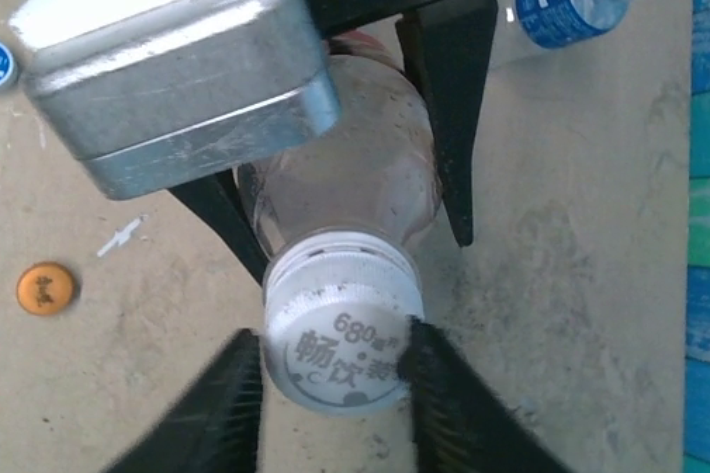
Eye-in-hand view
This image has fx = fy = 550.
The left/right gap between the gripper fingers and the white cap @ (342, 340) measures 1 mm to the right.
